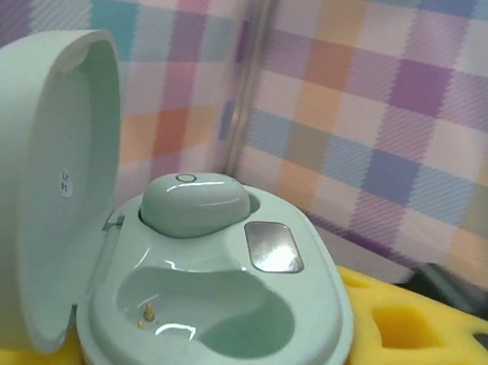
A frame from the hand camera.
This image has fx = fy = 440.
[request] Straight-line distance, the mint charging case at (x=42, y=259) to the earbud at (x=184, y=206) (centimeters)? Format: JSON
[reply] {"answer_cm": 3}
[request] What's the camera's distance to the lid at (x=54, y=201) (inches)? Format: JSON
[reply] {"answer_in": 3}
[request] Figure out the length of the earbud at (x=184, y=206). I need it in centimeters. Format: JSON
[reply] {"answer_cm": 2}
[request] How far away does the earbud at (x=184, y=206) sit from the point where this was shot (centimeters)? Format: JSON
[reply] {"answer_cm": 8}
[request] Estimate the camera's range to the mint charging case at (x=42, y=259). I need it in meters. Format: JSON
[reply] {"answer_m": 0.06}
